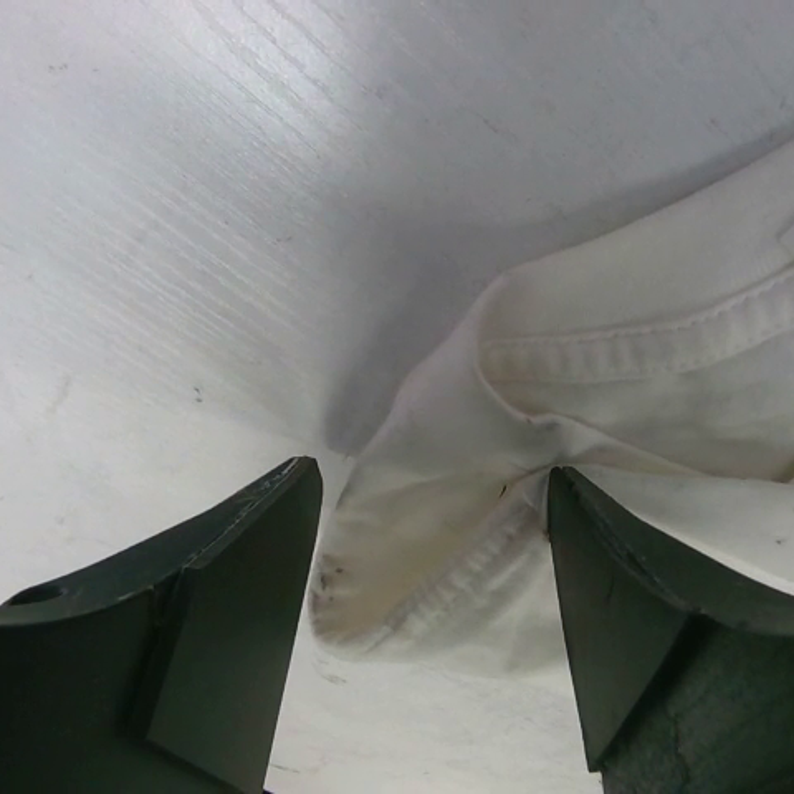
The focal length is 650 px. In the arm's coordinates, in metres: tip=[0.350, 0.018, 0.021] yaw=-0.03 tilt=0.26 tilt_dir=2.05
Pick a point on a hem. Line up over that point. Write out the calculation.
Hem: at (422, 599)
Where the gripper would land: (432, 476)
Gap right in the picture: about -0.002 m
Gap up in the picture: about -0.037 m
Picture right, in the arm's axes = (cos(yaw), sin(yaw)) = (cos(-0.03), sin(-0.03)) = (1.000, -0.030)
Picture up, in the arm's axes = (-sin(yaw), cos(yaw)) = (0.030, 1.000)
Move = gap right * picture right + gap up * picture up = -0.002 * (1.000, -0.030) + (-0.037) * (0.030, 1.000) = (-0.003, -0.037) m
New position = tip + move = (0.350, 0.018) + (-0.003, -0.037) = (0.347, -0.019) m
Length of the move = sqrt((-0.003)^2 + (-0.037)^2) = 0.037 m
Already lined up (within 0.02 m)? 0.037 >= 0.02, so no
